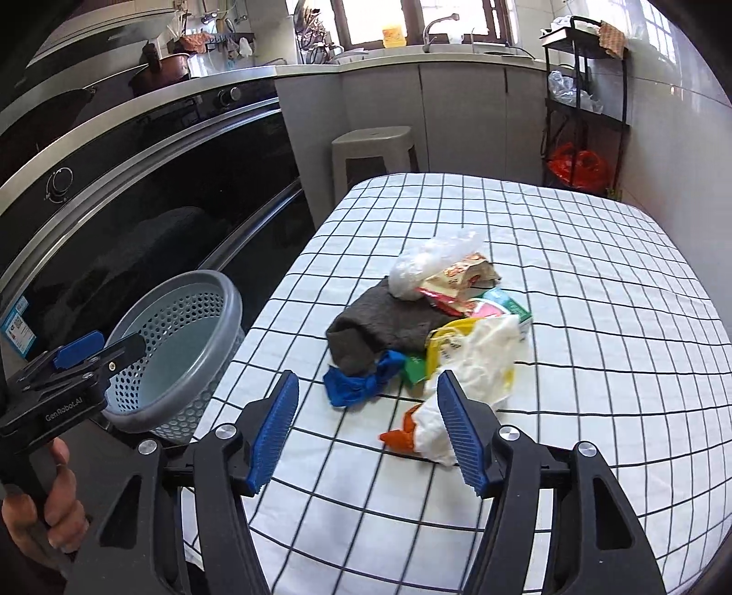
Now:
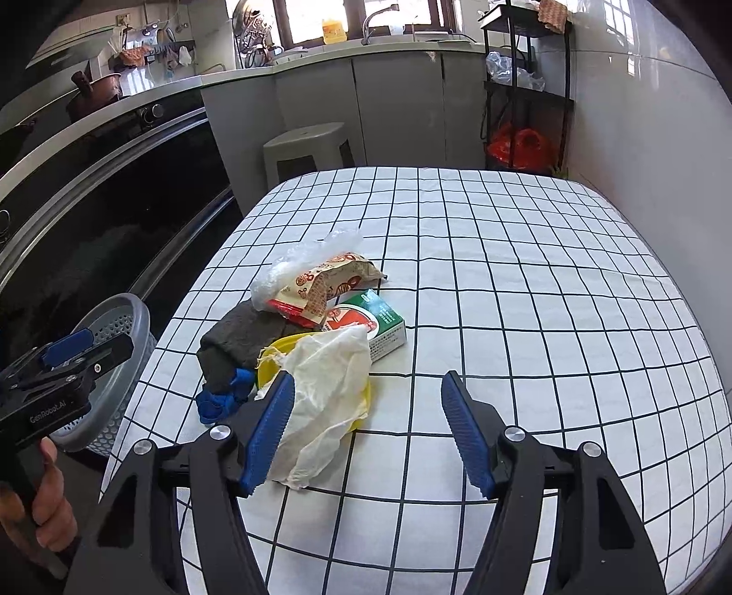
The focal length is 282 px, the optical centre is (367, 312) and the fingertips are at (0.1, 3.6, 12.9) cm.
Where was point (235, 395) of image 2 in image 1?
[380, 377]
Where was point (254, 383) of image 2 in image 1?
[404, 365]
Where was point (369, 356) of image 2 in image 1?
[518, 343]
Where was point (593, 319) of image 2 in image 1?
[656, 329]
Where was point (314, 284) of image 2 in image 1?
[463, 277]
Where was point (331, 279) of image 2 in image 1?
[471, 275]
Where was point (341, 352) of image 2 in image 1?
[505, 336]
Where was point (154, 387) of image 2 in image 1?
[257, 368]
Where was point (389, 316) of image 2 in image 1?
[519, 311]
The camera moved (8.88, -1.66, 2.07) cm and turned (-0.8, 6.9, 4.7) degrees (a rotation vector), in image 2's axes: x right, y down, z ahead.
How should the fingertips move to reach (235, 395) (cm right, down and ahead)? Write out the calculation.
Match in image 1: (380, 377)
Lens distortion: too large to triangulate
Depth: about 19.2 cm
Right of the camera: about -10.1 cm
Down from the camera: about 6.4 cm
From the fingertips = (right, down, depth) - fingertips = (-10.1, 6.4, 19.2) - (0.1, 3.6, 12.9) = (-10.2, 2.8, 6.3) cm
Between the fingers? no
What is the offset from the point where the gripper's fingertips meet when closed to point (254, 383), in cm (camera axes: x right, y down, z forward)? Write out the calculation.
Match in image 1: (404, 365)
Lens distortion: too large to triangulate
Depth: about 19.3 cm
Right of the camera: about -8.4 cm
Down from the camera: about 5.3 cm
From the fingertips = (right, down, depth) - fingertips = (-8.4, 5.3, 19.3) - (0.1, 3.6, 12.9) = (-8.5, 1.7, 6.4) cm
Between the fingers? no
